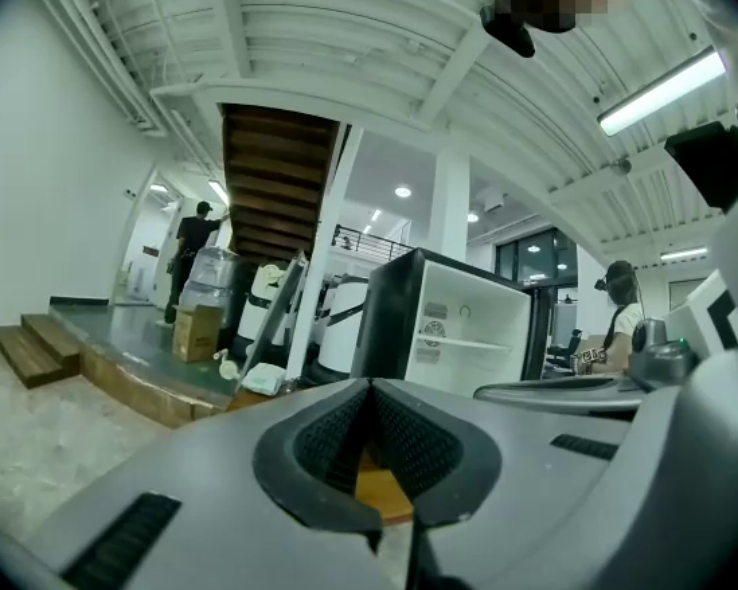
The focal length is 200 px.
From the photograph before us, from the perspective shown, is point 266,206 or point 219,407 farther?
point 266,206

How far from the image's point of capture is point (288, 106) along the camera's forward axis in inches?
72.05

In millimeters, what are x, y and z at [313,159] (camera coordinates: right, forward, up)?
(-835, 2602, 2027)

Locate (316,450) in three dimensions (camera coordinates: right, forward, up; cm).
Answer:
(-2.1, 6.8, -6.2)

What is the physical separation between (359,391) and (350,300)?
2109 mm

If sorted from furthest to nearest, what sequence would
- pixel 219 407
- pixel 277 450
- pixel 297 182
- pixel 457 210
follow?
pixel 297 182 → pixel 457 210 → pixel 219 407 → pixel 277 450

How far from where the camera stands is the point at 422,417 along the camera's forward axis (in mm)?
71

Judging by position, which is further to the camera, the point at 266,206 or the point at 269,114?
the point at 266,206

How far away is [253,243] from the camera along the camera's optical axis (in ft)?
12.07

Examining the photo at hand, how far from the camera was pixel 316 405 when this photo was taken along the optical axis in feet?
0.26

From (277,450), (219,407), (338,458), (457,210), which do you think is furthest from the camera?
(457,210)

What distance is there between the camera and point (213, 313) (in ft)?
6.71

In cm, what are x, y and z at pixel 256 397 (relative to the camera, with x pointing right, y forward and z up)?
(-48.9, 76.8, -44.9)

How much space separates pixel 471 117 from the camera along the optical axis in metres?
1.94

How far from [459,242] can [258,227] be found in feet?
11.59

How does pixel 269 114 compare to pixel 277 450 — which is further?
pixel 269 114

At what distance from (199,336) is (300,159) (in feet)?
9.18

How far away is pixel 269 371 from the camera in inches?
35.89

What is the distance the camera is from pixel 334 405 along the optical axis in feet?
0.27

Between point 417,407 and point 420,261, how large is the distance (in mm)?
544

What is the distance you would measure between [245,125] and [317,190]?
5.068ft

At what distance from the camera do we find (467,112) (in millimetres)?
1879

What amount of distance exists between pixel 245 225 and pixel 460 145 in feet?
12.84
